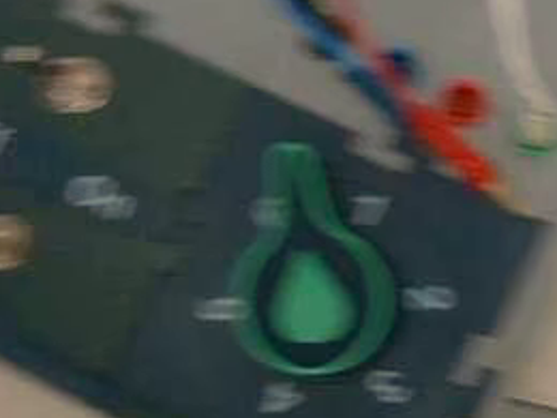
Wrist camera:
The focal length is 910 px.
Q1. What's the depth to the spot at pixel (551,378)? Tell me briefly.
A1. The spot at pixel (551,378) is at a depth of 12.5 in.

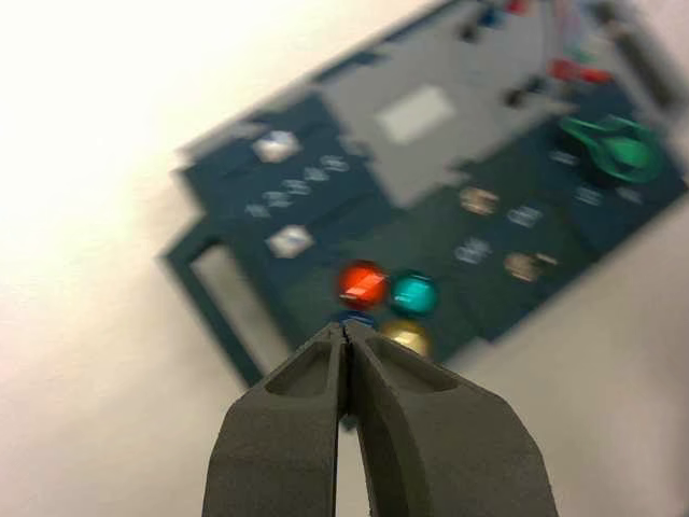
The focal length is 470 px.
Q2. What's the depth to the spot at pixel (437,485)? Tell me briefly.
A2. The spot at pixel (437,485) is at a depth of 2.8 in.

